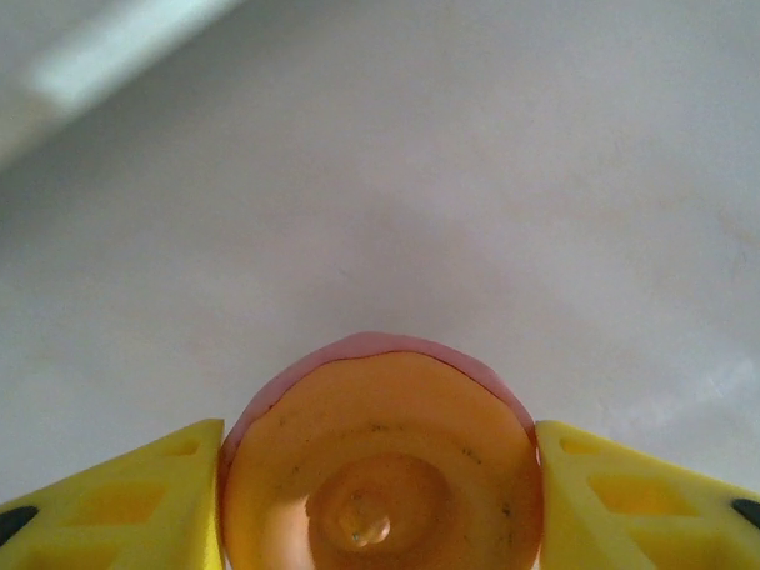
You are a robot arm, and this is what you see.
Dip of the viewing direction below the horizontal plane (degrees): 84
